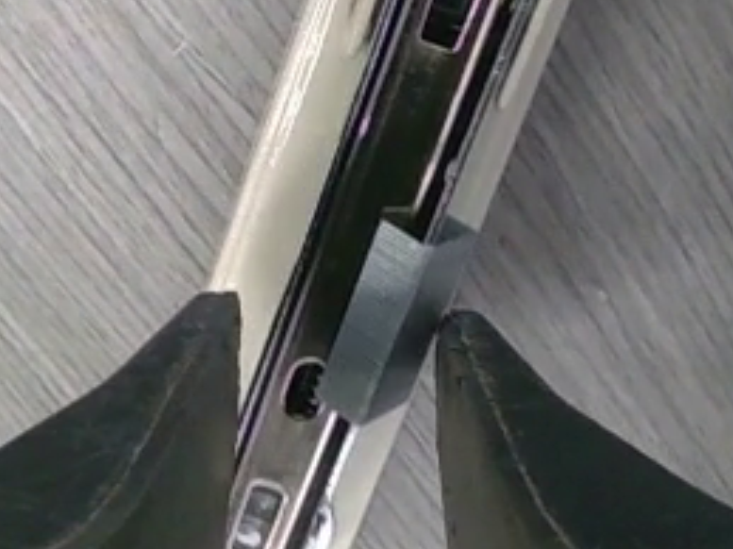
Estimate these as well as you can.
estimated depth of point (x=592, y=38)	6.0 in
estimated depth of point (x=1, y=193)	6.7 in
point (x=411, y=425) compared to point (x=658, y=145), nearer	point (x=658, y=145)
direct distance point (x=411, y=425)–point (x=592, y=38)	2.8 in
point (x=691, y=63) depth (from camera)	6.1 in
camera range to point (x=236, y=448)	5.7 in
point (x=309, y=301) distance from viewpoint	5.7 in
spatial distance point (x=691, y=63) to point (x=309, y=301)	2.5 in
